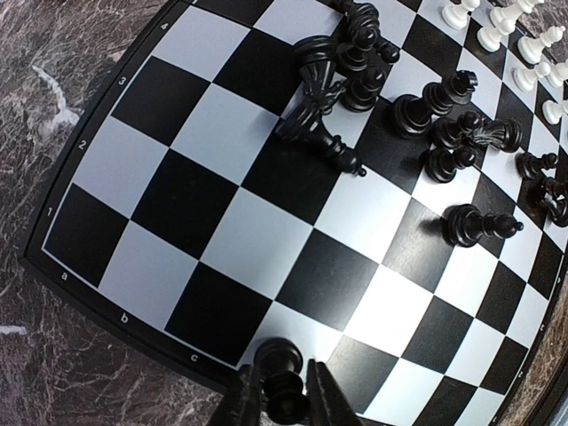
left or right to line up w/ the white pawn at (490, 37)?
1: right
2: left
1
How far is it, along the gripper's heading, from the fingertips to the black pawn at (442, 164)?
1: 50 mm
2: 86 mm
1
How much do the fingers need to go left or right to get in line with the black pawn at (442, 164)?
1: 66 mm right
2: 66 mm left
1
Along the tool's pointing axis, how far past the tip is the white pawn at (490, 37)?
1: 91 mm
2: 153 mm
1
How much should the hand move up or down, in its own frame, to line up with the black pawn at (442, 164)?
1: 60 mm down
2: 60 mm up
2
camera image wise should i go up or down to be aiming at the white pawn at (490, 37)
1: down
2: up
2
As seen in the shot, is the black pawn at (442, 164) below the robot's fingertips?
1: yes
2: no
2
